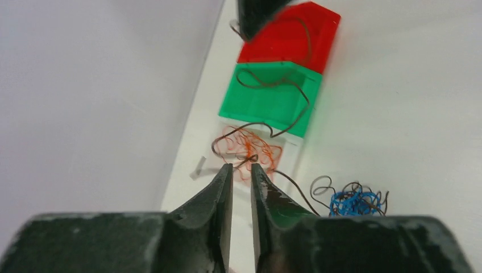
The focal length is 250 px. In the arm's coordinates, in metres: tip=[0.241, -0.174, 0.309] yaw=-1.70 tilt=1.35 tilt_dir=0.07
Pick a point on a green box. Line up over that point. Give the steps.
Green box: at (271, 105)
Going straight down, the gripper lands at: (376, 207)
Offset right in the image ≈ -0.165 m
Offset up in the image ≈ 0.229 m
Image right, in the arm's axes = (cos(yaw), sin(yaw)) = (cos(-1.70), sin(-1.70)) = (-0.129, -0.992)
Image up, in the arm's axes = (-sin(yaw), cos(yaw)) = (0.992, -0.129)
Move = offset right * image right + offset up * image up = -0.165 * (-0.129, -0.992) + 0.229 * (0.992, -0.129) = (0.248, 0.134) m
Target = tip + move = (0.241, -0.174) + (0.248, 0.134) = (0.489, -0.040) m
Length of the move = sqrt(0.248^2 + 0.134^2) = 0.282 m
Lined up before moving (within 0.02 m)? 0.282 >= 0.02, so no
